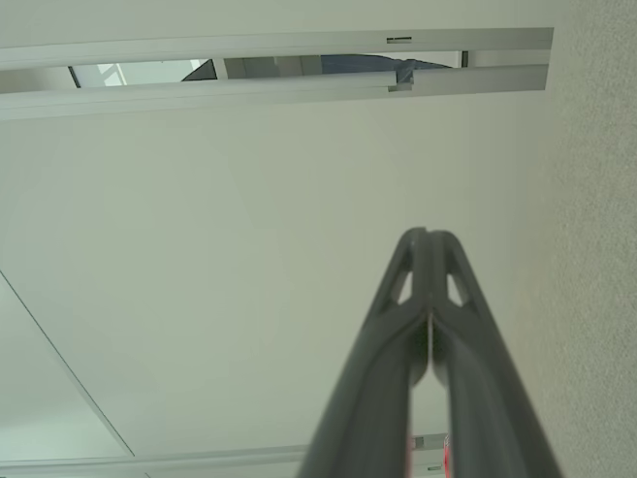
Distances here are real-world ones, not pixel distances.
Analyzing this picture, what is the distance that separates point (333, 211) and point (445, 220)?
0.200 m

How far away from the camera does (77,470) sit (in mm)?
1293

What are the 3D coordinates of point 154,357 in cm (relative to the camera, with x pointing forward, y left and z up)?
(109.1, 33.1, -24.2)

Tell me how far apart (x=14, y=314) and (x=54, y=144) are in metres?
0.373

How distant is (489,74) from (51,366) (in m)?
1.013

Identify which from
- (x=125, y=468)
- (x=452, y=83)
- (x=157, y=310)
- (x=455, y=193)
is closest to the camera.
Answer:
(x=452, y=83)

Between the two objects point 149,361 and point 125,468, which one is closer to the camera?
point 149,361

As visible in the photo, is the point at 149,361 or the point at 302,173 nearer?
the point at 302,173

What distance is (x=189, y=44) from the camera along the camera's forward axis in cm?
68.3

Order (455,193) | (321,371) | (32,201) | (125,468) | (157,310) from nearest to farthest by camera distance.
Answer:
(455,193), (32,201), (157,310), (321,371), (125,468)

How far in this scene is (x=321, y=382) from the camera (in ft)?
3.677

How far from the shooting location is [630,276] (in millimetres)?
236

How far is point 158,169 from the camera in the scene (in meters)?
0.825

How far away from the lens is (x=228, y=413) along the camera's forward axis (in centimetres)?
119.2

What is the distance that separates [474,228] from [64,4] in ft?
2.317

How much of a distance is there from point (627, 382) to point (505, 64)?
1.795ft

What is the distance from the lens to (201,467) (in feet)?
4.197

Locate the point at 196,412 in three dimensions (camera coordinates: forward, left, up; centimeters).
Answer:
(119.0, 26.9, -39.3)

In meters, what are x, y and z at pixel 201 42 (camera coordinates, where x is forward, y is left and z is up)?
(0.683, 0.160, 0.273)

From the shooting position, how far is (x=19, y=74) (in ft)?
2.454

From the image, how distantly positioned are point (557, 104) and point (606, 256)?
5.74 inches

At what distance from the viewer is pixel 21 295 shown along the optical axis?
0.999 m

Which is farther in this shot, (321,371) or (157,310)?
(321,371)
